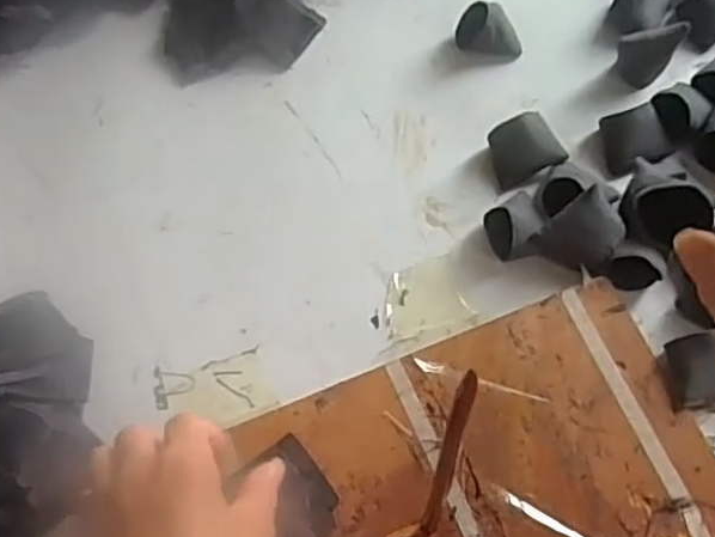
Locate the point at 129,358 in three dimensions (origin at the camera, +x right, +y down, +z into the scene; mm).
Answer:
(-131, 52, 422)

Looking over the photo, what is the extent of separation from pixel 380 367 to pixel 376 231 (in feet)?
0.305

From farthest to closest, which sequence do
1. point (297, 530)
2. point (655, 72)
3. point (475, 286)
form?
point (655, 72) → point (475, 286) → point (297, 530)

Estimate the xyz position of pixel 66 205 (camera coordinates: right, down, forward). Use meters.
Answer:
(-0.184, -0.039, 0.472)

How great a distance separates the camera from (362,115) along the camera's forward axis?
0.497m

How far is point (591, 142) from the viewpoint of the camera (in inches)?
18.89

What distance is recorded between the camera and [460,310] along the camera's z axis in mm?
433

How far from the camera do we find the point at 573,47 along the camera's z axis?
52.1cm

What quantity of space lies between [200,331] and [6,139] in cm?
19.5

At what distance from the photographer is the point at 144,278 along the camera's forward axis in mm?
446

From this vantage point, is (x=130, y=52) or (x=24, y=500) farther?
(x=130, y=52)

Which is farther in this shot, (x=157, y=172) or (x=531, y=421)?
(x=157, y=172)

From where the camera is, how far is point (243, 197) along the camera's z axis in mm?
469

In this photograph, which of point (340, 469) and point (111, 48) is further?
point (111, 48)

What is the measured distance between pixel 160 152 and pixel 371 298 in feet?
0.557

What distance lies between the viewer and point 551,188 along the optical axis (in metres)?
0.448

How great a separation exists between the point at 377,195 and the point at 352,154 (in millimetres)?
34

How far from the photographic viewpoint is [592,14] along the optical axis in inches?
20.90

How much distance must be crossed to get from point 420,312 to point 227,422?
12.7 cm

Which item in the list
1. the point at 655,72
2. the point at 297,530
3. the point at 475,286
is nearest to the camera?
the point at 297,530

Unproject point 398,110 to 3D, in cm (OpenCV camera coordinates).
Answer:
(2.7, -10.2, 49.7)

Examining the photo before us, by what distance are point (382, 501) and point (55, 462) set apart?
0.172 m

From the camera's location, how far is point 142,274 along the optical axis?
1.468 ft
